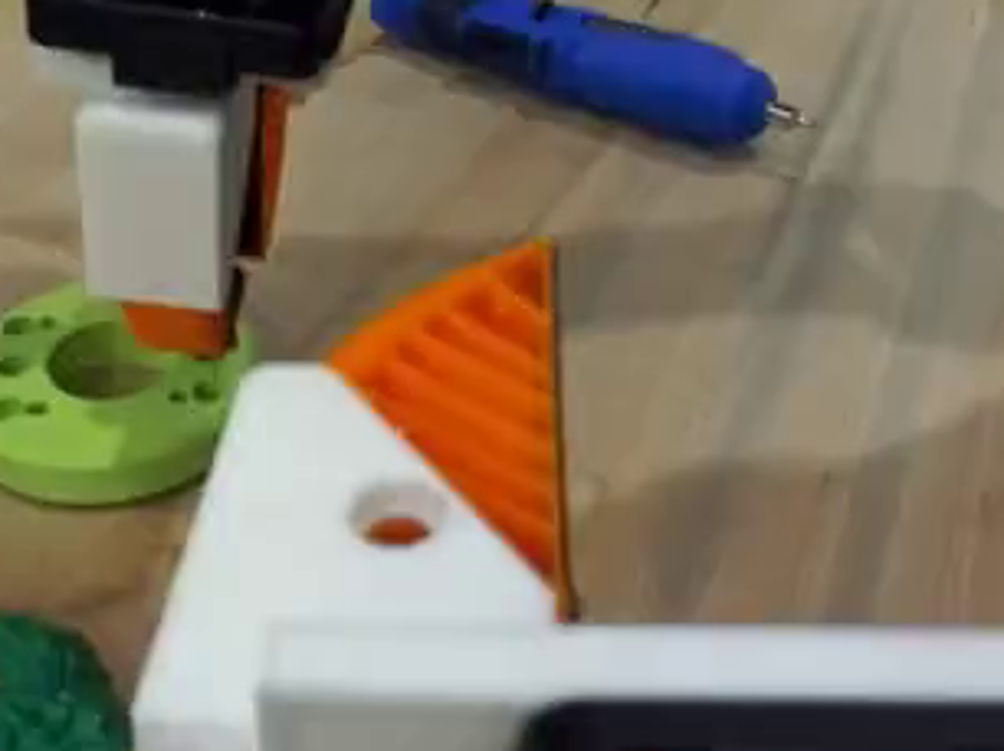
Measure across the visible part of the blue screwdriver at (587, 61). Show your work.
True size ≈ 4.1 cm
Edge pixels: (577, 102), (600, 16)
Apparent size = √((600 - 577)² + (102 - 16)²) = 89 px
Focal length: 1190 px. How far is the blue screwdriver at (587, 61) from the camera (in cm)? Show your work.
Depth = focal length × true size / apparent size = 1190 × 4.1 / 89 = 54.8 cm
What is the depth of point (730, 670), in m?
0.10
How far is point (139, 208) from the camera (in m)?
0.29
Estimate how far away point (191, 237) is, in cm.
29.8
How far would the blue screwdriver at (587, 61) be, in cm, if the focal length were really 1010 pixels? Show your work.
Depth = focal length × true size / apparent size = 1010 × 4.1 / 89 = 46.5 cm
